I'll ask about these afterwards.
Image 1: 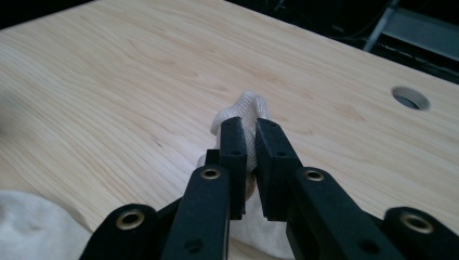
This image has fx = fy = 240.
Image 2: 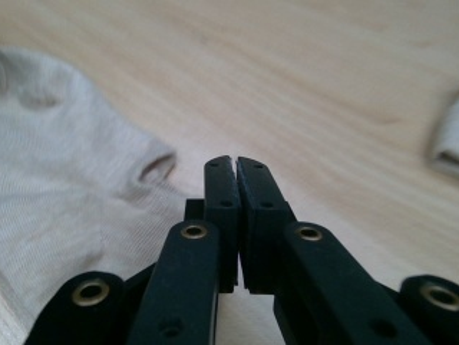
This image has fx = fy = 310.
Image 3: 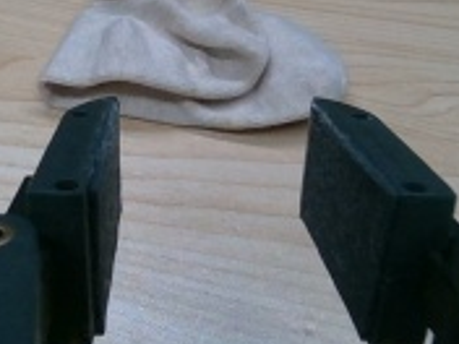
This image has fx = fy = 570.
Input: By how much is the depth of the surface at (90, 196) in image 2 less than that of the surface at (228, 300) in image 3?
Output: 0.026 meters
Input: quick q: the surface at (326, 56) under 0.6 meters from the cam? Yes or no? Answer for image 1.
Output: yes
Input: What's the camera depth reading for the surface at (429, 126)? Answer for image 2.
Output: approximately 0.187 meters
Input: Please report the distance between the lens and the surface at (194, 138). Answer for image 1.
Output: approximately 0.248 meters
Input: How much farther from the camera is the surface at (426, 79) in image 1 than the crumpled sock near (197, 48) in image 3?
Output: 0.169 meters
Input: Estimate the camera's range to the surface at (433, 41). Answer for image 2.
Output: approximately 0.246 meters
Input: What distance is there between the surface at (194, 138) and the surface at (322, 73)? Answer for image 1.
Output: approximately 0.222 meters
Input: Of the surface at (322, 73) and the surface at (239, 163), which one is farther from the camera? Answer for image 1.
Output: the surface at (322, 73)
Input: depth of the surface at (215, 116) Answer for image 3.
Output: approximately 0.189 meters
